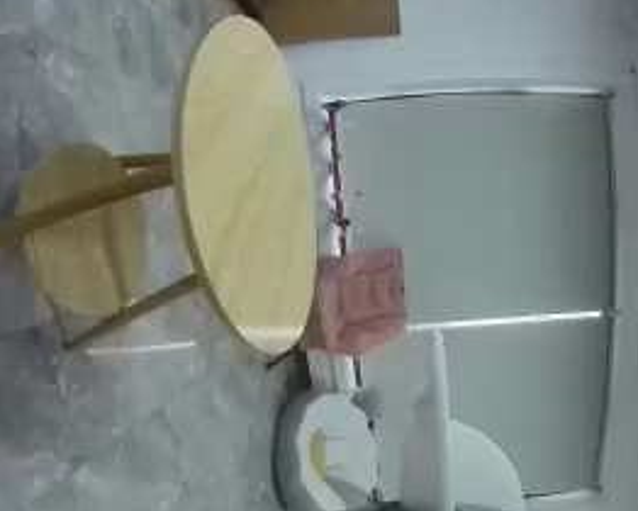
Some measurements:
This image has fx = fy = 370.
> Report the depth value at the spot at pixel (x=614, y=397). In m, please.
1.85 m
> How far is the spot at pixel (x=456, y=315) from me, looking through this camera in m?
2.24 m
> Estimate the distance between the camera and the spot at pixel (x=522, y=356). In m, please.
2.10 m
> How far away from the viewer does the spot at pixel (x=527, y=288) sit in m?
2.13 m
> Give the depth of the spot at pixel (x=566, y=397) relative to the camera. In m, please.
2.01 m
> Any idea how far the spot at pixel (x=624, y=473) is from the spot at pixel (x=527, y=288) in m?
1.62 m
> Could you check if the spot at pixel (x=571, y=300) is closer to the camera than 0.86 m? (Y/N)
N
